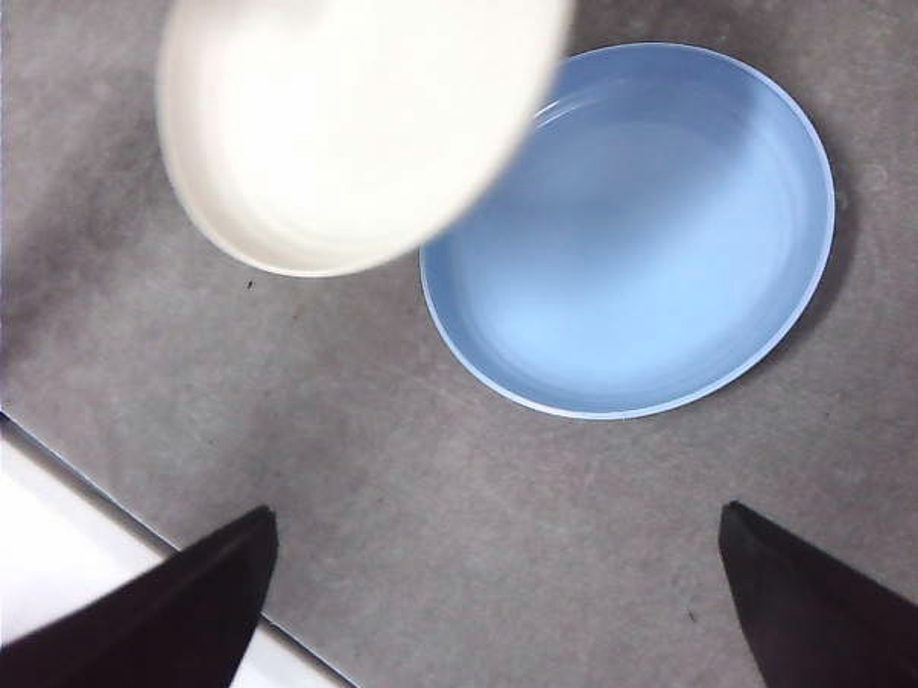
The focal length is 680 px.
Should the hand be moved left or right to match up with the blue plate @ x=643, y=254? right
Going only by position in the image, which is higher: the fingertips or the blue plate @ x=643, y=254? the blue plate @ x=643, y=254
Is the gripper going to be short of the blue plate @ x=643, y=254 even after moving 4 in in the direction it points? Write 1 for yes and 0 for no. 1
